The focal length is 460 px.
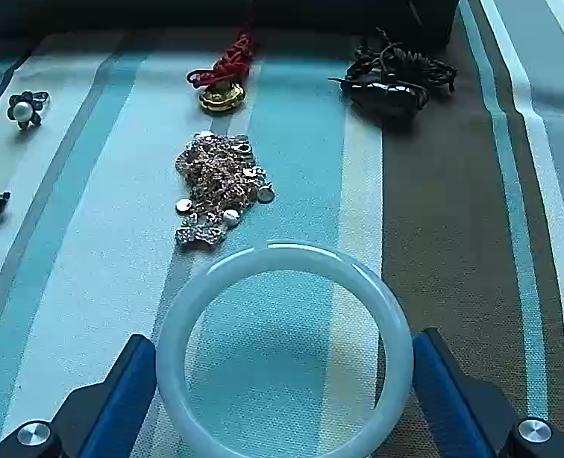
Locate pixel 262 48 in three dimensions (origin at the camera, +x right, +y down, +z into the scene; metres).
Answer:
(-0.010, -0.095, 0.228)

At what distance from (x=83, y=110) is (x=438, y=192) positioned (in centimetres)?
17.2

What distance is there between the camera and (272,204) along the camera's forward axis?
173mm

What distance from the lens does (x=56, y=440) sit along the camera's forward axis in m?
0.072

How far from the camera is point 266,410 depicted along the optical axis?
13.2 centimetres

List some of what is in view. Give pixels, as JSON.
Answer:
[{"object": "white jade bangle", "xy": [283, 254]}]

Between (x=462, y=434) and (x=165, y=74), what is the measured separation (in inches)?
8.21

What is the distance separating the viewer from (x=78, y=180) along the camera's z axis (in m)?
0.187

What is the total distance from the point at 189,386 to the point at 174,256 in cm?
4.8

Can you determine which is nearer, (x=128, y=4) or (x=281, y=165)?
(x=281, y=165)

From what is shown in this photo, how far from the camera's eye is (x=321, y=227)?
16.6 centimetres

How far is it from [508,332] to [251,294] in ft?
0.290

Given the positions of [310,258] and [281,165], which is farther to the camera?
[281,165]

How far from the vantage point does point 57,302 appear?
0.155 meters

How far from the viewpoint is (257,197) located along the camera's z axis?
0.174m

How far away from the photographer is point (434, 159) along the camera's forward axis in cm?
18.0

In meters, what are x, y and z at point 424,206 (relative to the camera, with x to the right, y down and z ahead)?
(0.054, -0.008, 0.168)

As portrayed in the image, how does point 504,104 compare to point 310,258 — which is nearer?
point 310,258
